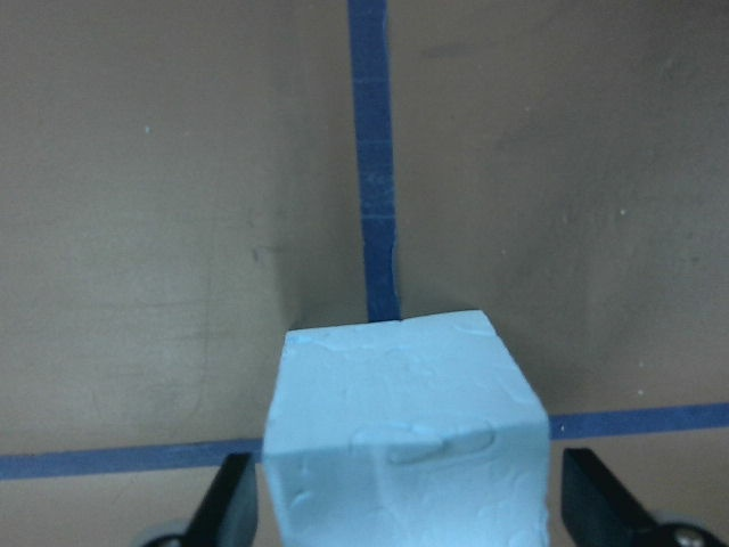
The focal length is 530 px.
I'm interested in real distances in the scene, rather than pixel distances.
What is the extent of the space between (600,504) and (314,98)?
121mm

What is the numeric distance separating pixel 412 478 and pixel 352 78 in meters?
0.10

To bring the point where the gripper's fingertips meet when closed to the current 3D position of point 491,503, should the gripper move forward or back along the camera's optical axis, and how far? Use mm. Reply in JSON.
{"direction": "back", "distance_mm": 49}

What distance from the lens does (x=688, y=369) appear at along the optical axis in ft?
0.56

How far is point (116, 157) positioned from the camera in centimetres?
14.1

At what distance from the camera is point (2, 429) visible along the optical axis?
16.8 centimetres

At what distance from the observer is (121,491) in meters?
0.18

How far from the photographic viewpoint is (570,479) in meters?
0.14

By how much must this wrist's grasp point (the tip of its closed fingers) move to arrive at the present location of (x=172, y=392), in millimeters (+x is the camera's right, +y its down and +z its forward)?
(-73, -21, 6)

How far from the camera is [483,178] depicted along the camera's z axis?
0.482ft

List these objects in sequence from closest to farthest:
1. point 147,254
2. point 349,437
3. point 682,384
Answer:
point 349,437
point 147,254
point 682,384

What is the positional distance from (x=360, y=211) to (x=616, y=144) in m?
0.07

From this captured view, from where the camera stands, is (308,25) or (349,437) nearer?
(349,437)

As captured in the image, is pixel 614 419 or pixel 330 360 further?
pixel 614 419

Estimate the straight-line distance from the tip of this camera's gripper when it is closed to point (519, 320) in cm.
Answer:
5.6

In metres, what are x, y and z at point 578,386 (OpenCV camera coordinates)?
(0.068, 0.036, 0.171)

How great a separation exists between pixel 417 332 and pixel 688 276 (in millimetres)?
85

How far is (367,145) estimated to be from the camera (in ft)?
0.47

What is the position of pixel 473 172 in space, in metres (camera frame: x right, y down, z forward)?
(0.030, -0.028, 0.146)

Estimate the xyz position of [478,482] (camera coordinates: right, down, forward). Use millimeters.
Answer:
(23, 43, 110)

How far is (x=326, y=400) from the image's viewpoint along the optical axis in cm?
12.1

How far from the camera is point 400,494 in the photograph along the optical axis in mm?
110

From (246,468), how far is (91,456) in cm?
6.9

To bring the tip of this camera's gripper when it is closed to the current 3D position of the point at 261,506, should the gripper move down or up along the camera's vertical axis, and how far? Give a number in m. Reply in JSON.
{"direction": "down", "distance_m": 0.022}

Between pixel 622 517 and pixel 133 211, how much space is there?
0.465 feet

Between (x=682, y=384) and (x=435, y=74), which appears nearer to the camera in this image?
(x=435, y=74)

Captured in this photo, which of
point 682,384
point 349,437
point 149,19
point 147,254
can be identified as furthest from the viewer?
point 682,384
